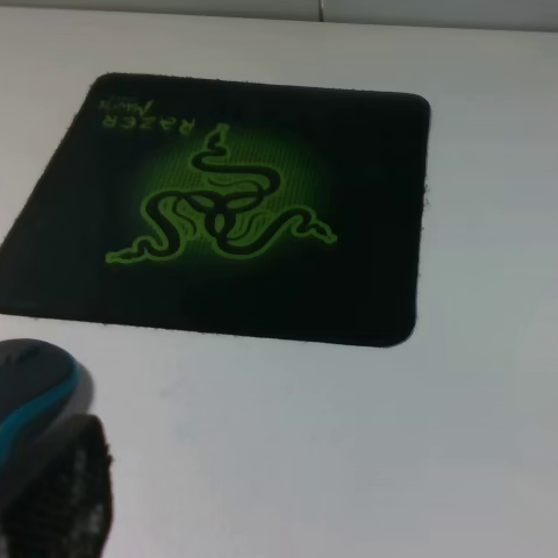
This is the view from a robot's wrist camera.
Counting only the direction the gripper points, the mouse near (23, 384) is ahead of the jaw tips by 233 mm.
To line the gripper up with the mouse near (23, 384), it needs to move 172 mm to the left.
